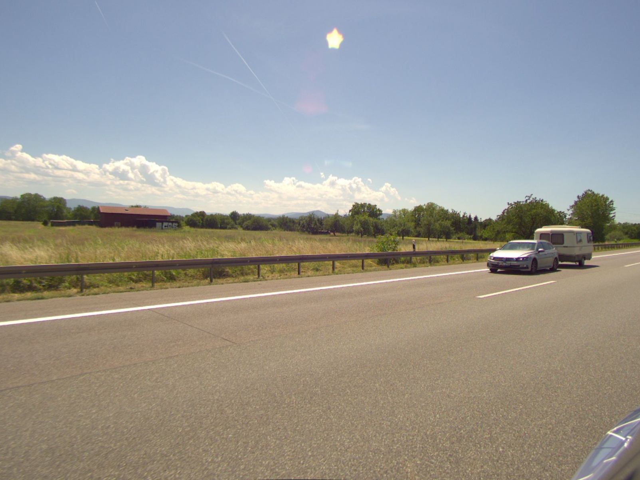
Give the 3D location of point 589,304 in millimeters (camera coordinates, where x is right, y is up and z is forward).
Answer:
(5854, -1356, 8951)

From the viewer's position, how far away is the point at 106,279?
12.9 meters

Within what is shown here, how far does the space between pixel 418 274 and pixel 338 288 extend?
18.0 ft

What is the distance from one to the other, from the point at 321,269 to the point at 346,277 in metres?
4.55

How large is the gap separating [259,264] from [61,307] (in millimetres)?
7505

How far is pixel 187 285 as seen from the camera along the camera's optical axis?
1189cm

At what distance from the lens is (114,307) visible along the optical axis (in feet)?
26.6

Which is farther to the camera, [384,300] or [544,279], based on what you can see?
[544,279]

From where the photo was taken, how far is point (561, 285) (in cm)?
1232

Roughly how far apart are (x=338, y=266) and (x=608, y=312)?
13.0m

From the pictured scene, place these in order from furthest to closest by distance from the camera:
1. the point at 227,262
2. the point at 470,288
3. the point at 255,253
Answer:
the point at 255,253 > the point at 227,262 > the point at 470,288

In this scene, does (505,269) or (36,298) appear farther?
(505,269)

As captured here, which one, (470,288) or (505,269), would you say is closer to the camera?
(470,288)

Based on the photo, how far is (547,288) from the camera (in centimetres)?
1189

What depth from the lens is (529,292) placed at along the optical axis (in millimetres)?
10984

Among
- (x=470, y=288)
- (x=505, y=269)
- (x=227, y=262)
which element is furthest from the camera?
(x=505, y=269)

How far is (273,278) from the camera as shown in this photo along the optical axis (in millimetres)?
14056

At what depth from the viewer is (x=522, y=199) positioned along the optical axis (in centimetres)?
6741

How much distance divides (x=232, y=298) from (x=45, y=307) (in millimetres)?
3930

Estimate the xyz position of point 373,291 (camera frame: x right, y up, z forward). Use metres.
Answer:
(1.45, -1.36, 10.88)

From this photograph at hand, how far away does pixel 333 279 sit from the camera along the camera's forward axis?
14144mm

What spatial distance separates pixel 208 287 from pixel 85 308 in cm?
382

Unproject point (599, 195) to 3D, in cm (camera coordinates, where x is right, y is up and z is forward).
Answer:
(4299, 664, 6321)
